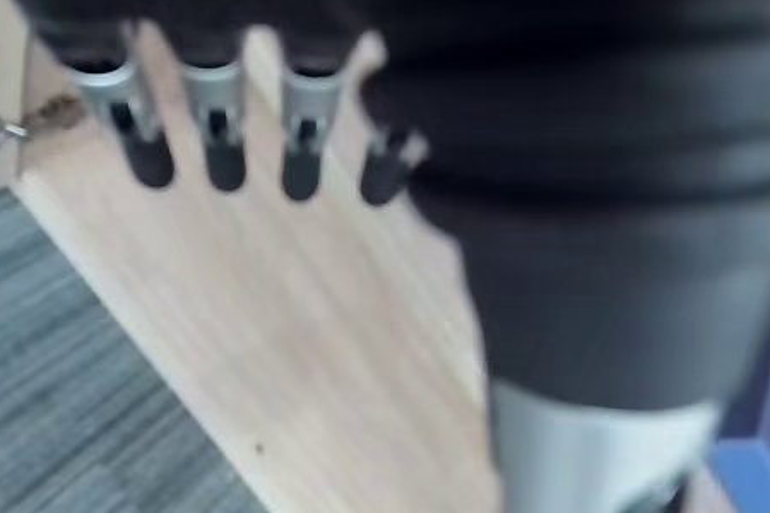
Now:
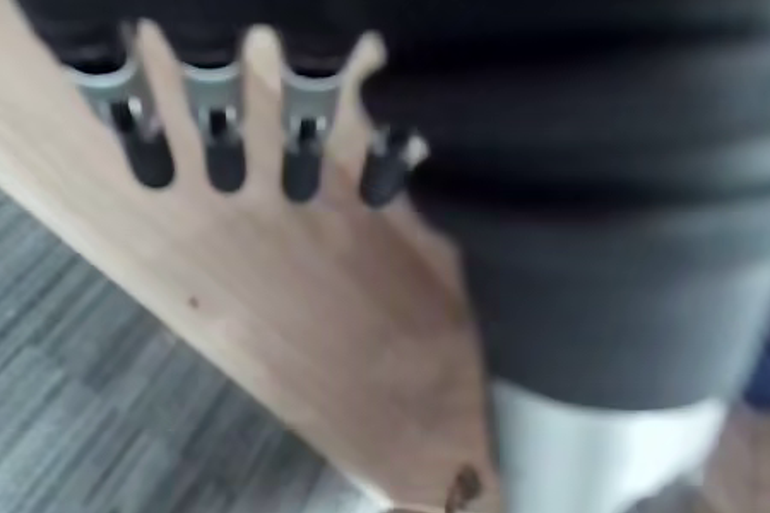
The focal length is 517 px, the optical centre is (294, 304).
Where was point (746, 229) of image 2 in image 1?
on the gripper
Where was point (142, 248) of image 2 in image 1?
[222, 390]
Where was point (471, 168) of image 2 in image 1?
on the gripper
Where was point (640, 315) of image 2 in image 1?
on the gripper
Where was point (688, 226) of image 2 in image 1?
on the gripper
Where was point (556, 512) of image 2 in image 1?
on the gripper
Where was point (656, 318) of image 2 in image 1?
on the gripper
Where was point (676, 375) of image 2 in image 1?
on the gripper
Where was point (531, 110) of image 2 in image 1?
on the gripper
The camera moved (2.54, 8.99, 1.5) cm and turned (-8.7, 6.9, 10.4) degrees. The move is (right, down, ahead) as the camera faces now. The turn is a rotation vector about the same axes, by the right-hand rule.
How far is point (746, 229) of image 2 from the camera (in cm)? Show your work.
Same point in image 1: it moves with the camera, so can't triangulate
Depth by eye ≈ 3.8 cm
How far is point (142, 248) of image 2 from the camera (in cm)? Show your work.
Same point in image 1: (222, 390)
Lens distortion: small
Corrected for the turn = (222, 390) rotated by (8.7, -6.9, -10.4) degrees = (169, 329)
Parallax in y = 329 − 248 = 81 px
Pixels from centre = 329 − 304 = 25 px
Depth = (focal length × move down − pixels from centre × move ahead) / parallax = (517 × 8.99 − 25 × 1.5) / 81 = (4647.83 − 37.5) / 81 = 4610.33 / 81 = 56.9 cm
